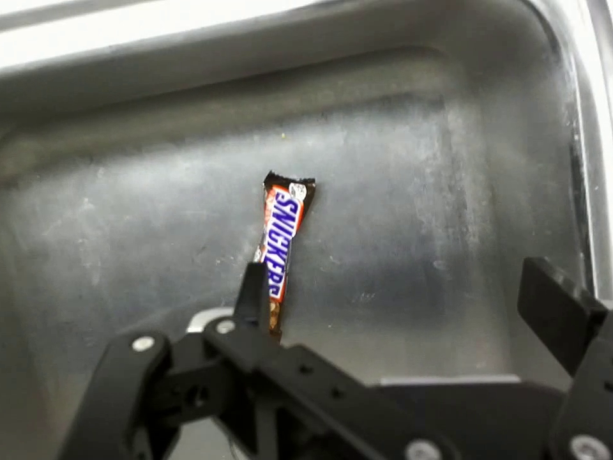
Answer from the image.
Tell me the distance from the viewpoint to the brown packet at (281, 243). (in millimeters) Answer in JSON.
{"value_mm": 333}

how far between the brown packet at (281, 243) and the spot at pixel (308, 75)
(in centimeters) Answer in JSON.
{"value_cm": 12.0}

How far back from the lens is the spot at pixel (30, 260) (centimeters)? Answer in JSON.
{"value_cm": 34.8}

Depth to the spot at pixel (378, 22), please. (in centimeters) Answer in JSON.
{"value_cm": 24.7}

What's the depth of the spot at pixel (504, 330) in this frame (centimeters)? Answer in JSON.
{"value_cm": 36.2}

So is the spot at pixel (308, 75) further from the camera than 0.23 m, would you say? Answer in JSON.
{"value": true}

